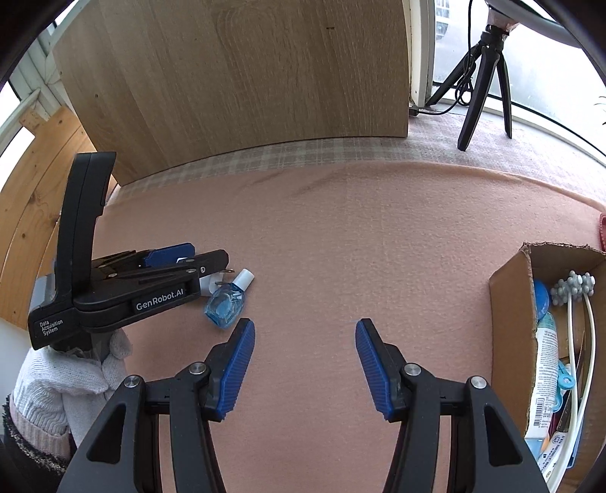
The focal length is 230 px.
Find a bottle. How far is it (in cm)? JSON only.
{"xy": [226, 303], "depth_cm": 19.4}
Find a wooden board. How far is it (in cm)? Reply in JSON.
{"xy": [167, 84], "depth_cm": 21.1}
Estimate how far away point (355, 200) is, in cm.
22.7
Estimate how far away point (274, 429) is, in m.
0.155
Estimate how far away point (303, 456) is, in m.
0.140
